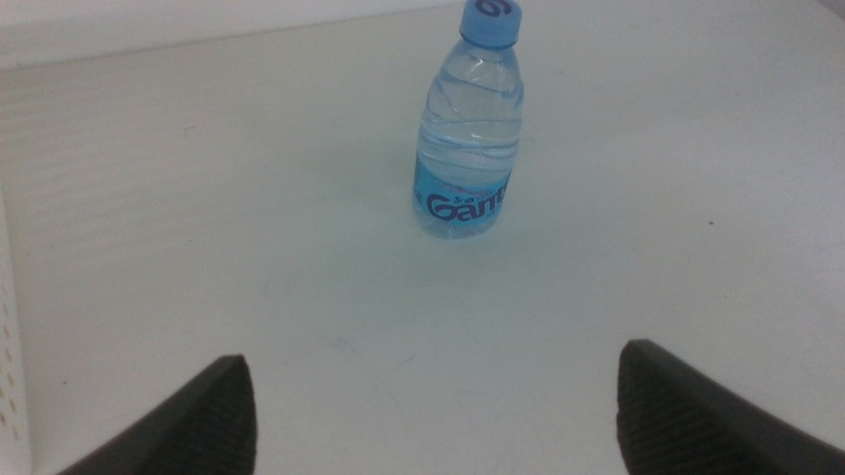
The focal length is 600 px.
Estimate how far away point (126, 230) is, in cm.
42.5
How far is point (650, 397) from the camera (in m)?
0.104
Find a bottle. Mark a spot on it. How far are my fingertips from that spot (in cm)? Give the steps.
Where the fingertips would meet: at (442, 393), depth ≈ 11.9 cm
Bottle: at (469, 126), depth ≈ 35.0 cm
Forward = object depth - fingertip depth = 35.0 - 11.9 = 23.1 cm
Right of the fingertips ≈ 2.3 cm
Down from the fingertips ≈ -9.6 cm
Distance = sqrt(forward^2 + right^2 + down^2) = sqrt(23.1^2 + 2.3^2 + (-9.6)^2) = 25.1 cm
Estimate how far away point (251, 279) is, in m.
0.404
